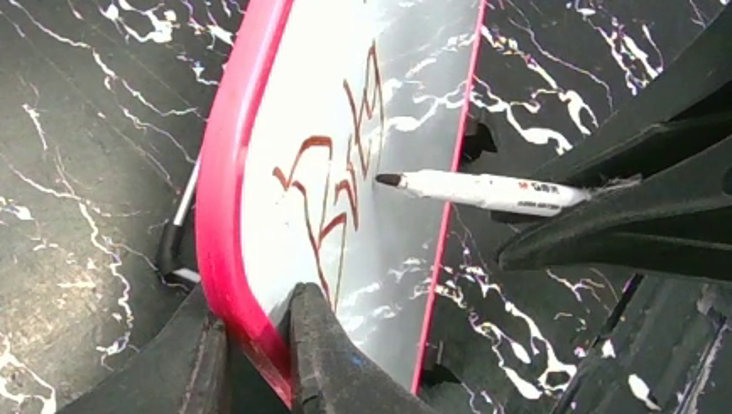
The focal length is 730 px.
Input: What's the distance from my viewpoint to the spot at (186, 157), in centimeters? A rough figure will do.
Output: 39 cm
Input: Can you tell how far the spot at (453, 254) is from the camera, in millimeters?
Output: 442 mm
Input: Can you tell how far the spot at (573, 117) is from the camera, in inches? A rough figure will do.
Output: 21 in
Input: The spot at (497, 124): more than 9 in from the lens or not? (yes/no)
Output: Yes
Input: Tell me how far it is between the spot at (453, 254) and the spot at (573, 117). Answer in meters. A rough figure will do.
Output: 0.15 m
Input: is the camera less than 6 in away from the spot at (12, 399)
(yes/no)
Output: No
